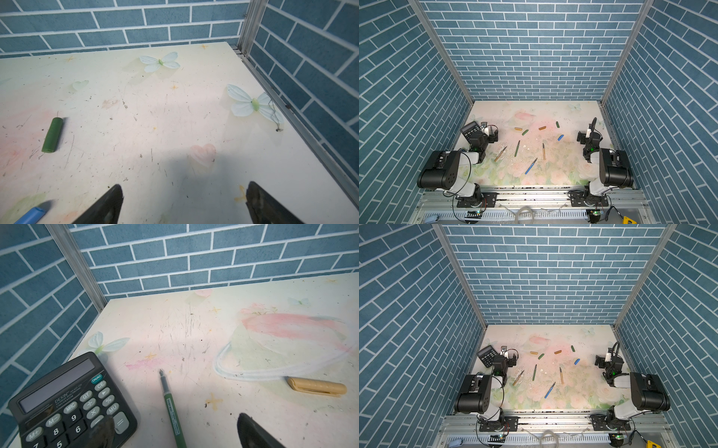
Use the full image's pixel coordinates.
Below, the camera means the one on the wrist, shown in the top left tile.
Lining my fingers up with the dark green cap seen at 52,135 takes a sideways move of 194 mm to the left.
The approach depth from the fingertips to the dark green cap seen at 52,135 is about 98 mm.
